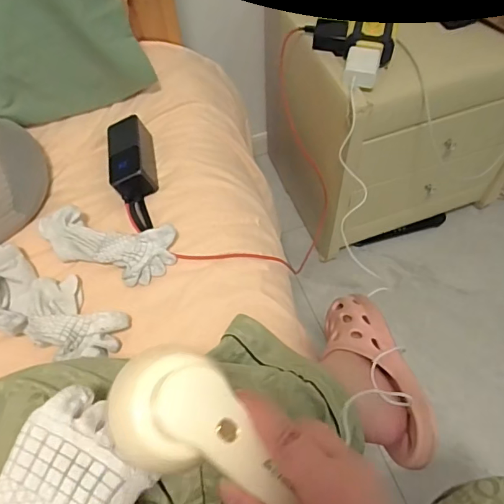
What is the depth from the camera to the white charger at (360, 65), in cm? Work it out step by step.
Edge pixels: (365, 46), (358, 87)
True size across the view ≈ 6.8 cm
Apparent size = √((365 - 358)² + (87 - 46)²) = 42 px
Focal length ≈ 460 px
Distance = focal length · true size / apparent size = 460 · 6.8 / 42 = 74.5 cm
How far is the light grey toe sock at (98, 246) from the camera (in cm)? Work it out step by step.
Edge pixels: (40, 233), (176, 260)
True size across the view ≈ 18.3 cm
Apparent size = √((176 - 40)² + (260 - 233)²) = 139 px
Distance = focal length · true size / apparent size = 460 · 18.3 / 139 = 60.6 cm
